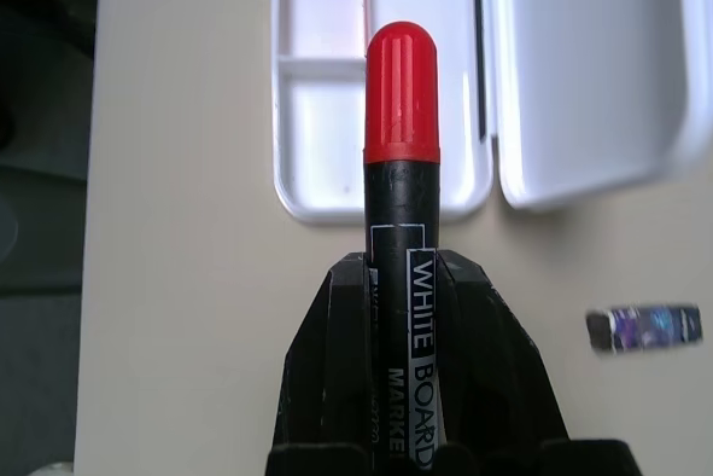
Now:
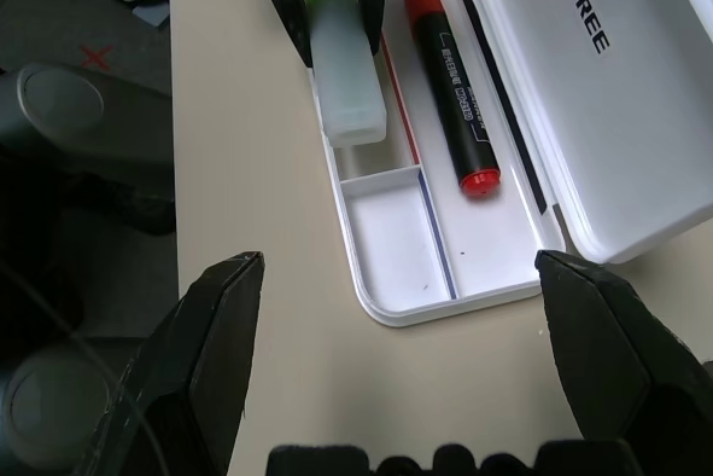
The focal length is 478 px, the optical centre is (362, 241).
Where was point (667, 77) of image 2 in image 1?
[637, 28]
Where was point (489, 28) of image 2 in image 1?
out of view
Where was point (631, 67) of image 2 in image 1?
[608, 4]
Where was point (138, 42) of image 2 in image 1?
out of view
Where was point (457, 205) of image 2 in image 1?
hidden
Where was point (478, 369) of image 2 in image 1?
hidden
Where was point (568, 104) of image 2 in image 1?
[539, 28]
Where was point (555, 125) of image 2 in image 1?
[520, 48]
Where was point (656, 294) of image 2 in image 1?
[566, 242]
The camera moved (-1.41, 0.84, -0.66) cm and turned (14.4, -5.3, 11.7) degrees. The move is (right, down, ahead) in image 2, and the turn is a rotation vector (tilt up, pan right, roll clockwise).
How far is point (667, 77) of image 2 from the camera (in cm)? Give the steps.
In image 1: (637, 28)
Lens distortion: small
With the camera's turn undone = (637, 28) rotated by (-14.4, 5.3, -11.7) degrees = (634, 100)
Disparity in x = 634 - 667 = -33 px
Pixels from centre = 634 - 362 = 272 px
Depth = (focal length * move right - pixels from centre * move ahead) / disparity = (478 * (-1.41) - 272 * (-0.66)) / (-33) = (-673.98 - (-179.52)) / (-33) = -494.46 / (-33) = 15.0 cm
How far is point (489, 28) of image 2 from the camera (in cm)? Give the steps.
In image 1: out of view, so can't triangulate
Estimated depth ≈ 23.0 cm
